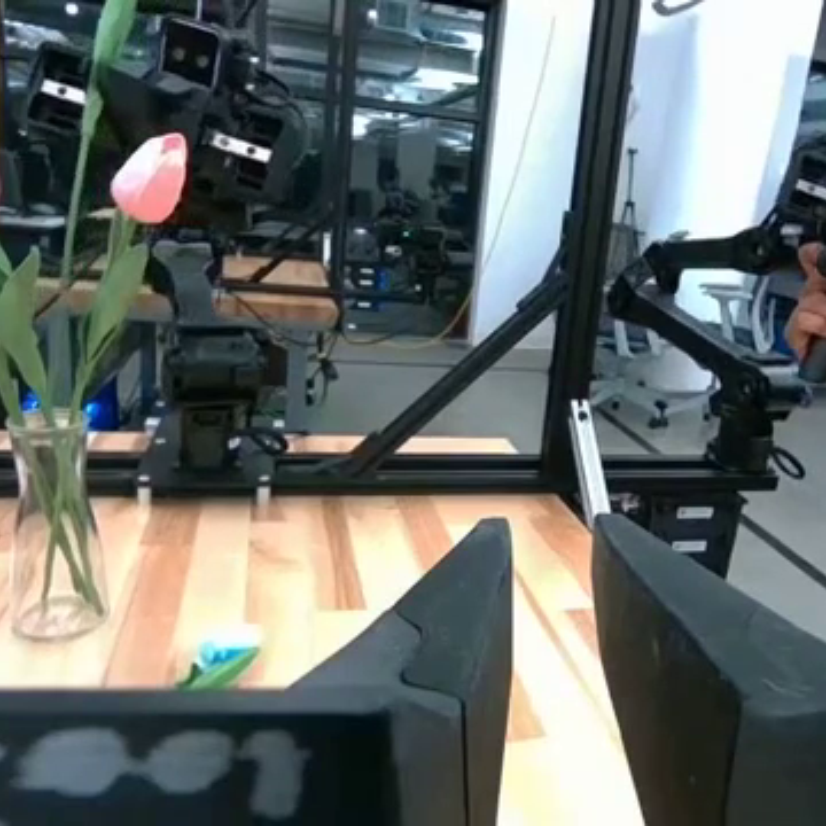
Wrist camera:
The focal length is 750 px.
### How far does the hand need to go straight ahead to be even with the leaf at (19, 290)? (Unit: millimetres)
About 280 millimetres, forward only.

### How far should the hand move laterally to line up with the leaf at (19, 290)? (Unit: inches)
I'd say 10.0 inches to the left.

